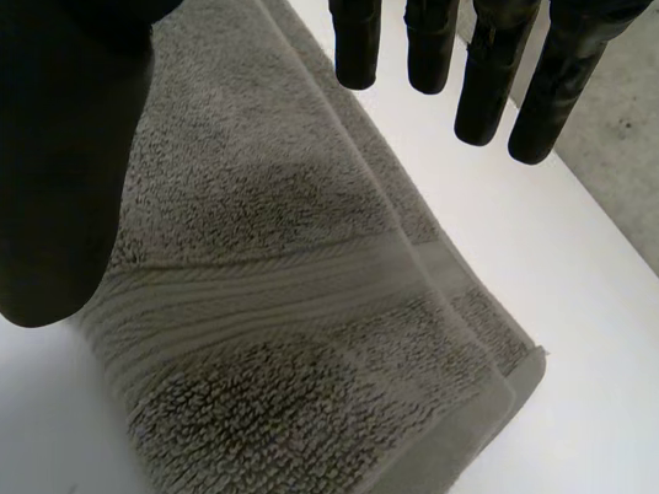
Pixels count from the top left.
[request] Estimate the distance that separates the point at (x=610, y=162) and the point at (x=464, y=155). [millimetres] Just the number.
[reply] 266
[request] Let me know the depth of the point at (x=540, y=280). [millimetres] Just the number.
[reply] 355
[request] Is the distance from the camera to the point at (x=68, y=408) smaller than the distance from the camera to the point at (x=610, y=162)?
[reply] Yes
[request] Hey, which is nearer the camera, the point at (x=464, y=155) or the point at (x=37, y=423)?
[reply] point at (x=37, y=423)
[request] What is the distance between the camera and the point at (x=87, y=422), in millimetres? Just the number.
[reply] 134
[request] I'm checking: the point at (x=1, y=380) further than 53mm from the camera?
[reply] Yes
